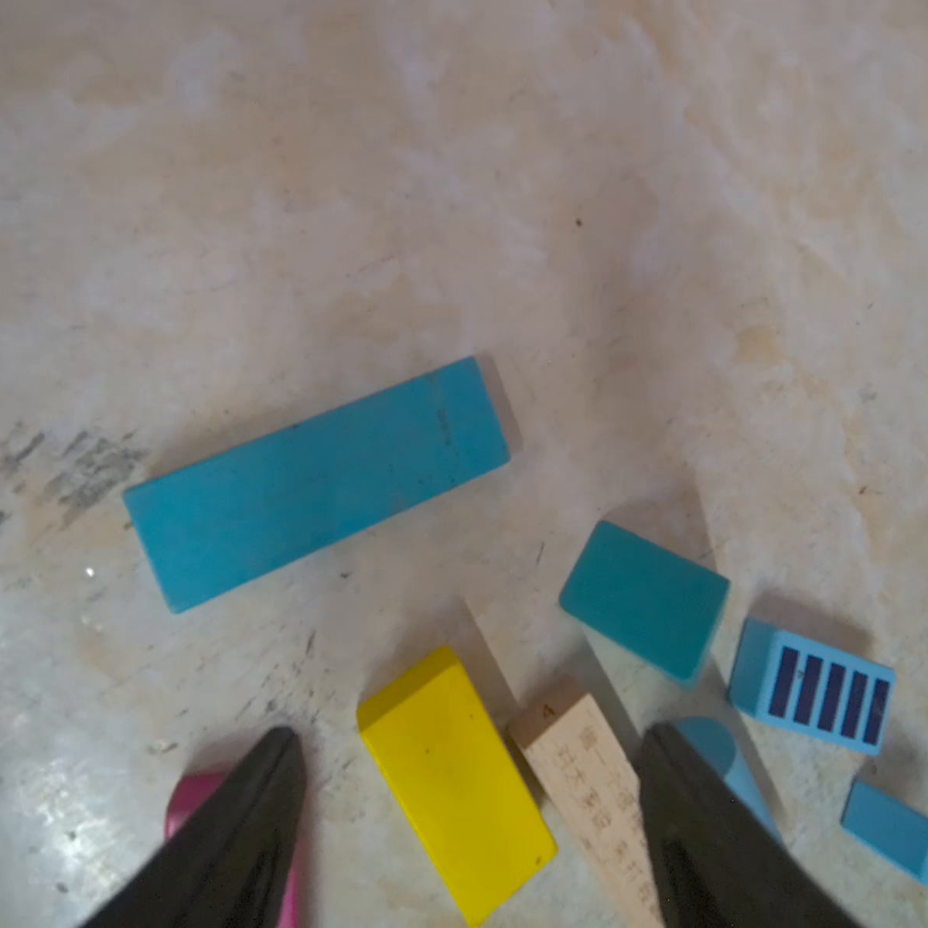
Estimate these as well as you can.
Operator: How far forward of the tool tip is the yellow brick, along the tool axis? Give it in millimetres.
Robot: 22 millimetres
Operator: How far must the arm move sideways so the gripper is aligned with the yellow brick? Give it in millimetres.
Robot: 4 millimetres left
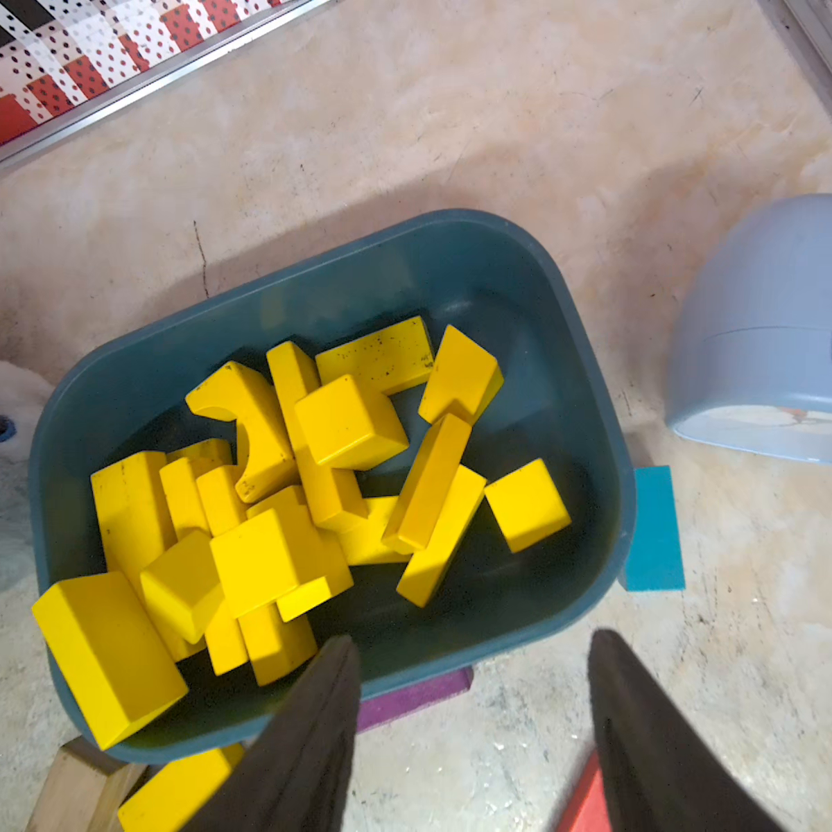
Operator: How far forward of the tool tip is the dark teal bin at x=475, y=280, along the tool axis? Give it in millimetres.
Robot: 173 millimetres
Operator: How far must the arm move sideways so the gripper is aligned with the teal block at x=652, y=526? Give it in millimetres.
Robot: 80 millimetres right
